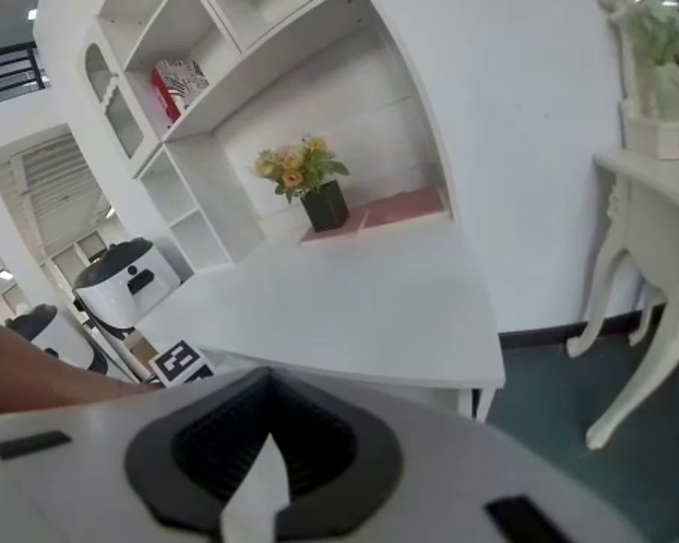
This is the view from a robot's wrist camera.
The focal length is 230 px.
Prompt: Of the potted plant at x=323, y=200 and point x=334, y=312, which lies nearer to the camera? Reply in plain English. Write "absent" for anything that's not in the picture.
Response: Point x=334, y=312, by the look of it.

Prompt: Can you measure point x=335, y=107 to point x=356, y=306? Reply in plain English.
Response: They're about 58.5 centimeters apart.

